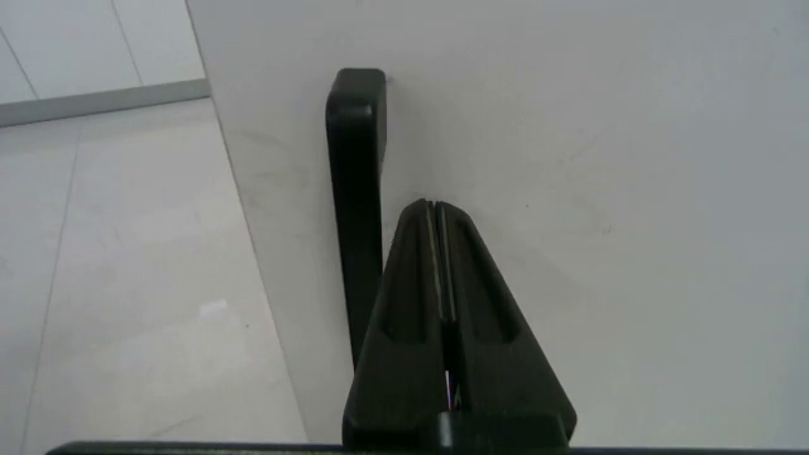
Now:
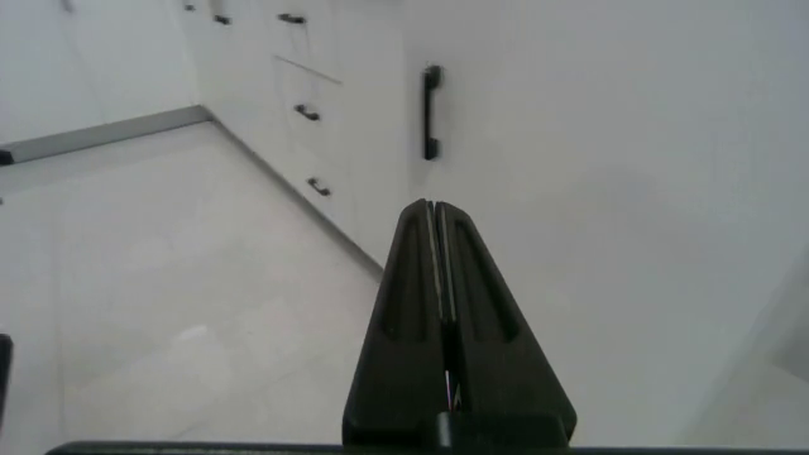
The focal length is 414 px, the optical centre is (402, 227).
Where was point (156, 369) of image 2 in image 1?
[143, 357]
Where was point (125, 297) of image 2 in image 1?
[127, 271]
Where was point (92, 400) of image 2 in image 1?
[68, 385]
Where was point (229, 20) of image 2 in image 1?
out of view
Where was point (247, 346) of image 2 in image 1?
[246, 343]
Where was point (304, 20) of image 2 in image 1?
out of view
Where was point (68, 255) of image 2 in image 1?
[80, 219]
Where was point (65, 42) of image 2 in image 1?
out of view
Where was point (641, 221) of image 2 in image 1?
out of view
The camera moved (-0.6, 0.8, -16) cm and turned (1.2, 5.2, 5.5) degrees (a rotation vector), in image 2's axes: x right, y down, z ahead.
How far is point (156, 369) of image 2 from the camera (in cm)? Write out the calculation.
Match in image 1: (143, 357)
Lens distortion: small
Without the rotation = (143, 357) rotated by (-1.2, -5.2, -5.5) degrees = (101, 403)
Shift in x = 101 − 156 = -55 px
Pixels from centre = 101 − 402 = -301 px
Depth = (focal length × move right − pixels from centre × move ahead) ÷ shift = (414 × (-0.6) − (-301) × (-16)) ÷ (-55) = (-248.4 − 4816) ÷ (-55) = -5064.4 ÷ (-55) = 92.1 cm
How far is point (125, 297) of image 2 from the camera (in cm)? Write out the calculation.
Match in image 1: (127, 271)
Lens distortion: small
Without the rotation = (127, 271) rotated by (-1.2, -5.2, -5.5) degrees = (75, 313)
Shift in x = 75 − 125 = -50 px
Pixels from centre = 75 − 402 = -327 px
Depth = (focal length × move right − pixels from centre × move ahead) ÷ shift = (414 × (-0.6) − (-327) × (-16)) ÷ (-50) = (-248.4 − 5232) ÷ (-50) = -5480.4 ÷ (-50) = 109.6 cm
